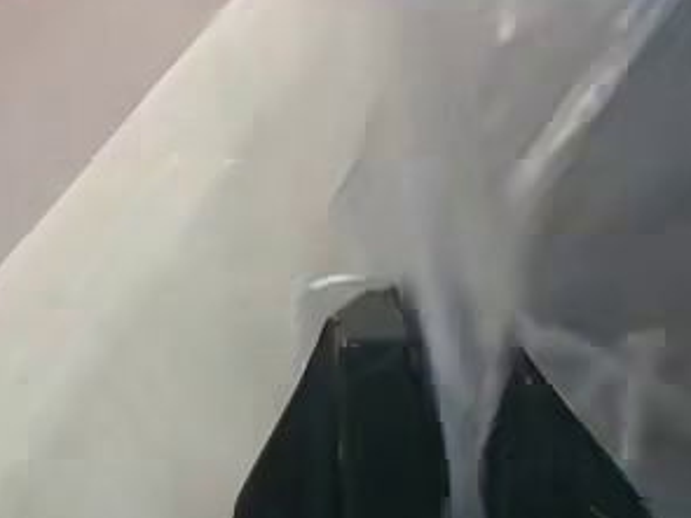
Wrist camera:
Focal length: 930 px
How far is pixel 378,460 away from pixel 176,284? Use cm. 16.3 centimeters.
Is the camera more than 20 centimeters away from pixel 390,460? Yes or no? No.
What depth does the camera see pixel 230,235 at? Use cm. 22.7 centimeters.
